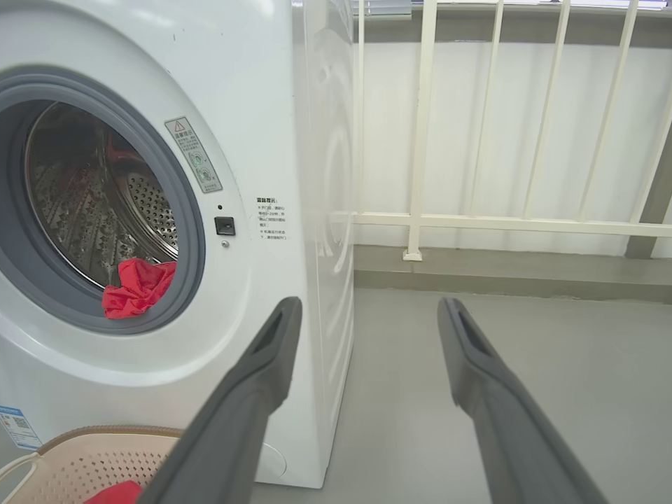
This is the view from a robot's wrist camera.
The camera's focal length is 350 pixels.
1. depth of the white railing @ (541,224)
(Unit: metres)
1.113 metres
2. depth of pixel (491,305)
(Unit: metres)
1.009 metres
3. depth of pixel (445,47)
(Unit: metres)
1.045 metres
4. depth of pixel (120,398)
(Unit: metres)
0.492 metres
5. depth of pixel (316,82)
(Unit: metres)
0.377 metres
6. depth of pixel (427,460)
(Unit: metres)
0.534 metres
